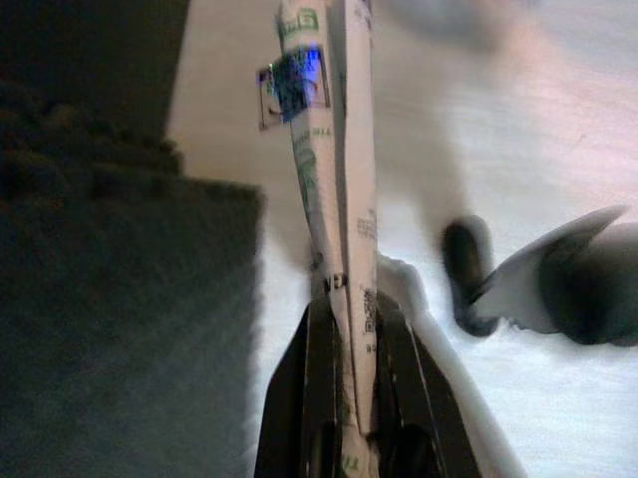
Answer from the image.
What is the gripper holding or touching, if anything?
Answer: A long, pale, folded piece of printed packaging
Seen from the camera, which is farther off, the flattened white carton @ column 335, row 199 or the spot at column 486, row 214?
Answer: the spot at column 486, row 214
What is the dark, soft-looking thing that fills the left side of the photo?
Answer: It looks like a dark grey cloth, such as a towel or mat.
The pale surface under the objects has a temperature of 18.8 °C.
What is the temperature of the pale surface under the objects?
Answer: The pale surface is at 18.8 °C.
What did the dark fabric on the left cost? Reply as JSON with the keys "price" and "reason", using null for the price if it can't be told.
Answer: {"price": null, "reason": "The photo doesn't show what the fabric cost."}
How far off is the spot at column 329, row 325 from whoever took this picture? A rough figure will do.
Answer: 84 mm
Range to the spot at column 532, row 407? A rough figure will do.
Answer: 652 mm
